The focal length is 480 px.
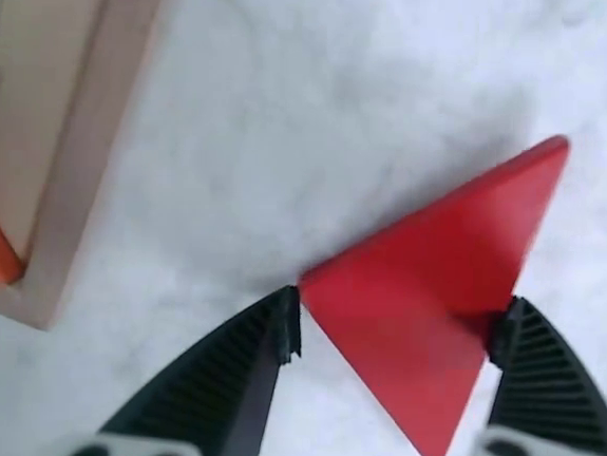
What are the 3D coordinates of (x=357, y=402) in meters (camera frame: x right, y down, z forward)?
(0.017, 0.054, 0.148)

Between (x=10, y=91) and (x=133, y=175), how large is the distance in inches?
1.29

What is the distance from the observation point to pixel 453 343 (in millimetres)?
125

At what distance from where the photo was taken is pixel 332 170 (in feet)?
0.392

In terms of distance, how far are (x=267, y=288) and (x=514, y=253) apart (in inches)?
2.52

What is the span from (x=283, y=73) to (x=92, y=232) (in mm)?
65

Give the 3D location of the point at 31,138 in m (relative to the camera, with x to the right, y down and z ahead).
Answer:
(-0.066, -0.021, 0.116)

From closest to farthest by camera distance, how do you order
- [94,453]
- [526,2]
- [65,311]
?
[94,453]
[526,2]
[65,311]

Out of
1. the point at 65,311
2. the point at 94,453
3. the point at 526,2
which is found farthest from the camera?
the point at 65,311

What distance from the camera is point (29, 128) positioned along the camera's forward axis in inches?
4.53

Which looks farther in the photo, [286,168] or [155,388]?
[286,168]

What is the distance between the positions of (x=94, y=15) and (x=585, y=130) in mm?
114

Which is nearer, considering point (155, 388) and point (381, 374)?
point (155, 388)

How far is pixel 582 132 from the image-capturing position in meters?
0.112

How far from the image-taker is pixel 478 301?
119mm

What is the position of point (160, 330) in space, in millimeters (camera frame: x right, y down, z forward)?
(-41, 30, 140)

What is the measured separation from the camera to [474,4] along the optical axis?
103 millimetres

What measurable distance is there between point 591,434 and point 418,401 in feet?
0.192

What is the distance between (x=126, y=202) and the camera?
0.123 meters

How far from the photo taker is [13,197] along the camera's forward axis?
12.1 centimetres

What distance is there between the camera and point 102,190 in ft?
0.399

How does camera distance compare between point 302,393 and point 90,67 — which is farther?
point 302,393
